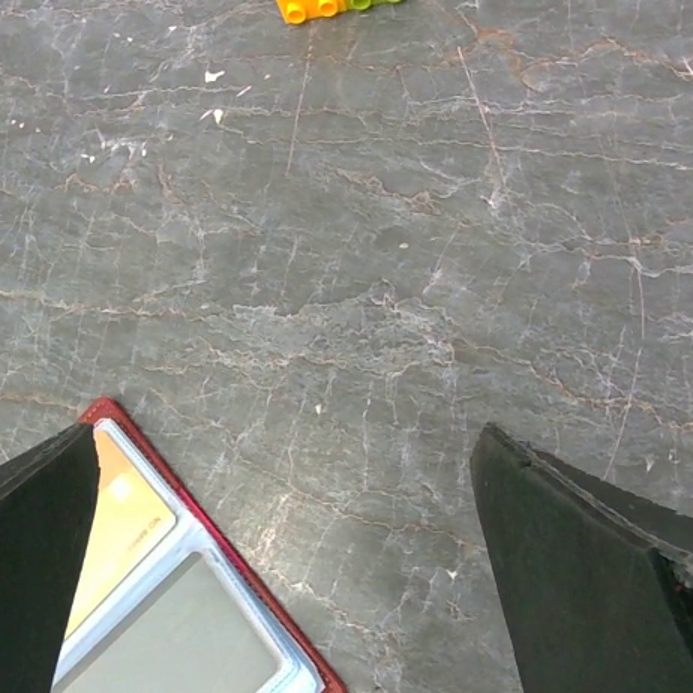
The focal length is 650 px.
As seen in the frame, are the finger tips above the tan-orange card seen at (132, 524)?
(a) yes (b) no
a
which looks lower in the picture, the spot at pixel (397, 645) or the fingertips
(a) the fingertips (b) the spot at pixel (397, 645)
b
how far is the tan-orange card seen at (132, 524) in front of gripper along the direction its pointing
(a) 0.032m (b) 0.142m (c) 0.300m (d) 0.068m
a
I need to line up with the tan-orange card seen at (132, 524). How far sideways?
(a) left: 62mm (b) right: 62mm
a
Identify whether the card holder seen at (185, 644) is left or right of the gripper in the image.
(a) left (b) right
a
